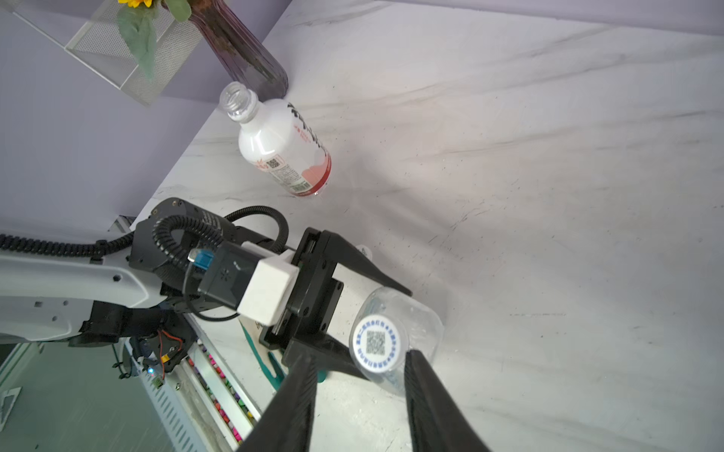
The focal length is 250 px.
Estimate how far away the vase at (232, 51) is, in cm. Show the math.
Real size ≈ 7.5 cm
Edge pixels: (220, 62), (252, 34)
Apparent size = √((252 − 220)² + (62 − 34)²) = 43 px
Depth = focal length × real size / apparent size = 250 × 7.5 / 43 = 43.6 cm
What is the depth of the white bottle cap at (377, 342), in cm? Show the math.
Real size ≈ 3.0 cm
Edge pixels: (353, 355), (399, 332)
Apparent size = √((399 − 353)² + (355 − 332)²) = 51 px
Depth = focal length × real size / apparent size = 250 × 3.0 / 51 = 14.7 cm
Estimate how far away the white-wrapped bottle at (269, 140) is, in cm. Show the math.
Real size ≈ 7.0 cm
Edge pixels: (247, 160), (300, 115)
Apparent size = √((300 − 247)² + (160 − 115)²) = 70 px
Depth = focal length × real size / apparent size = 250 × 7.0 / 70 = 25.0 cm
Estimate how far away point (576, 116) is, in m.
0.34
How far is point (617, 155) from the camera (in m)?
0.31
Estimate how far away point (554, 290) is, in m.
0.29
